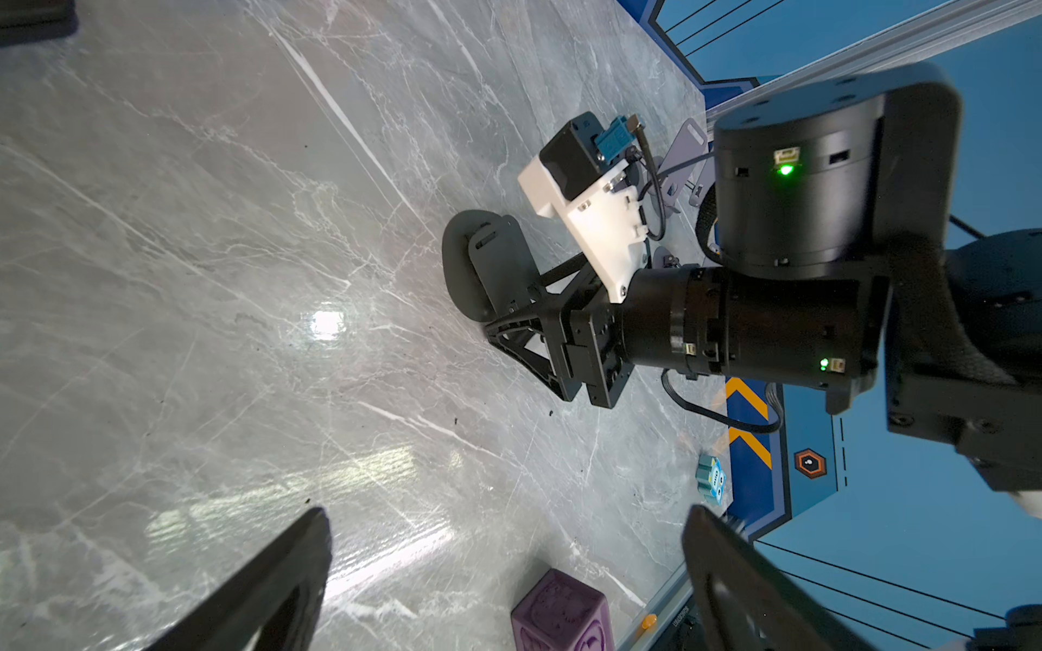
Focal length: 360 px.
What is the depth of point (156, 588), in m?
0.152
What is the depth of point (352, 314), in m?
0.214
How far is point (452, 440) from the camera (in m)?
0.255
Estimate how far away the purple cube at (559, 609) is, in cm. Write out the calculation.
Real size ≈ 7.2 cm
Endpoints: (513, 609), (608, 609)
Apparent size = 608 − 513 = 95 px
Depth = focal length × real size ÷ apparent size = 360 × 7.2 ÷ 95 = 27.3 cm
